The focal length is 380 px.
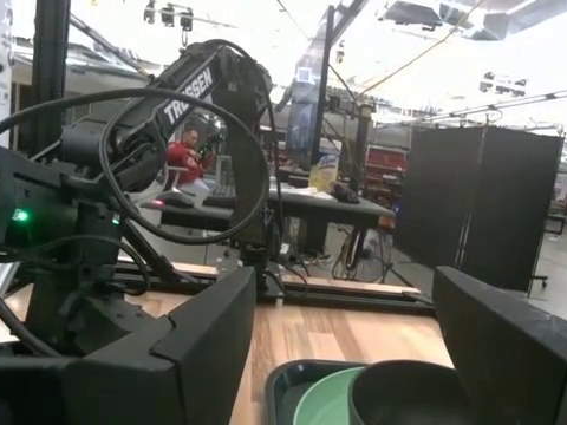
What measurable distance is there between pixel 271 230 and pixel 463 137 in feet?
12.763

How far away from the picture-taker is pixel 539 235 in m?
3.729

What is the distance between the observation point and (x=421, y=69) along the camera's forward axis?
4750 mm

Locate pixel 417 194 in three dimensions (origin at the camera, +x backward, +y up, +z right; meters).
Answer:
(-4.806, 0.235, 1.722)

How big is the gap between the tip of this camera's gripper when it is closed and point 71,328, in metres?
0.271

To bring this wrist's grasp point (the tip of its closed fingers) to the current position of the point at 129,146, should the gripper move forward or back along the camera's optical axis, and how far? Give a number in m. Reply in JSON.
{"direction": "forward", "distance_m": 0.218}

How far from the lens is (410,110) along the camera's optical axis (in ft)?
16.258

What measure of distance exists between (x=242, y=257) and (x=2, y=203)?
490 millimetres

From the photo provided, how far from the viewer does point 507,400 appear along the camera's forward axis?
7.1 centimetres

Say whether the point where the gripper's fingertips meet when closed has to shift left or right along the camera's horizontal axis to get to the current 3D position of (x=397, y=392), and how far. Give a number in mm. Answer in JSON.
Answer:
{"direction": "right", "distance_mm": 90}

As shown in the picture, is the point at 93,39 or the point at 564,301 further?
the point at 93,39

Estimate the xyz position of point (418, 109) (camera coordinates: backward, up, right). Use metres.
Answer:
(-4.936, 1.362, 1.786)

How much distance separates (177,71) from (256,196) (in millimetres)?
262

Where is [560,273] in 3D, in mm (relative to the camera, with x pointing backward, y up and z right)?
(-4939, -830, 3778)

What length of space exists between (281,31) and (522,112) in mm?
3262

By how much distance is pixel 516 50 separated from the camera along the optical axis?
4451 millimetres

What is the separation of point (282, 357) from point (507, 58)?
5284mm

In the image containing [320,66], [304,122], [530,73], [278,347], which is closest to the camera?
[278,347]

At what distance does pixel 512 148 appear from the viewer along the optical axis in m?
3.611

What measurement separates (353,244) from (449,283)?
155.4 centimetres

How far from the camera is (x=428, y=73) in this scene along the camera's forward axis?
4762 millimetres

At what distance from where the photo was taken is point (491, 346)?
7.5 cm

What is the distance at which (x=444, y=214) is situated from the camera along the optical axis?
420.0 cm

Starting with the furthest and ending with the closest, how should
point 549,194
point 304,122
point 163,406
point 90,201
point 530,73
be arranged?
1. point 530,73
2. point 549,194
3. point 304,122
4. point 90,201
5. point 163,406

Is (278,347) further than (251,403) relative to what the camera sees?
Yes

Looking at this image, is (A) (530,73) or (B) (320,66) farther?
(A) (530,73)

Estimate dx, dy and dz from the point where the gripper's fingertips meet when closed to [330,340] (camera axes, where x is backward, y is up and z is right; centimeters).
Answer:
(-48.3, -18.0, 5.5)
